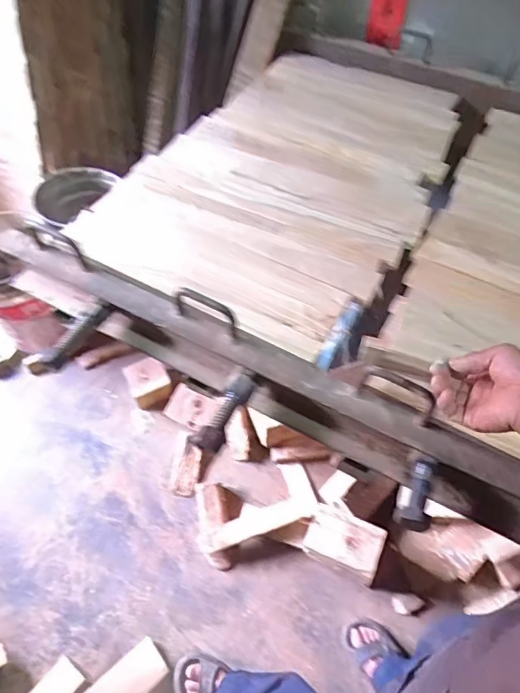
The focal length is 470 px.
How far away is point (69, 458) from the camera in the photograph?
1.428 m

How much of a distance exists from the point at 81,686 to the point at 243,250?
1.088 meters

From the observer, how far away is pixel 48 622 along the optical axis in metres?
1.187

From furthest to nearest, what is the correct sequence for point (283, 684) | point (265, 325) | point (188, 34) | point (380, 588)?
point (188, 34) → point (380, 588) → point (283, 684) → point (265, 325)

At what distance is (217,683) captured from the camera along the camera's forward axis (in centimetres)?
106.0

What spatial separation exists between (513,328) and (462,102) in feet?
2.093

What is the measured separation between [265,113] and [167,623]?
4.315 ft

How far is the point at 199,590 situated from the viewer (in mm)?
1265

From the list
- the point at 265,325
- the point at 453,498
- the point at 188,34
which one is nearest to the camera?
the point at 453,498

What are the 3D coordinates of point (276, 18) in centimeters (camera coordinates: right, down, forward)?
(4.3, -87.6, 125.2)

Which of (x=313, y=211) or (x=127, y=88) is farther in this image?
(x=127, y=88)

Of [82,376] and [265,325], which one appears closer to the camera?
[265,325]

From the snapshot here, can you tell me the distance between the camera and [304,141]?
3.630 ft

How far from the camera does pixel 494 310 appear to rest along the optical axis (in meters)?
0.848

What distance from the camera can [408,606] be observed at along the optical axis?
4.021 ft

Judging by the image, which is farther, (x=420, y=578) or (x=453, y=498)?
(x=420, y=578)

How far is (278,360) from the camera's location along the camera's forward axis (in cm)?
74.2

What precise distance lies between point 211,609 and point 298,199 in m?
1.055

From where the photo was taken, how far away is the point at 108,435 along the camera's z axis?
4.861 feet

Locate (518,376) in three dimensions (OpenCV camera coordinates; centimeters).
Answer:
(26.0, 3.0, 47.2)

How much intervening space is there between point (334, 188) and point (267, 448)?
2.574 ft

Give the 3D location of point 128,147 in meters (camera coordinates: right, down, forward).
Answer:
(-0.490, -0.742, 1.750)

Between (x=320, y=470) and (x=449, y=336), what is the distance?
773mm
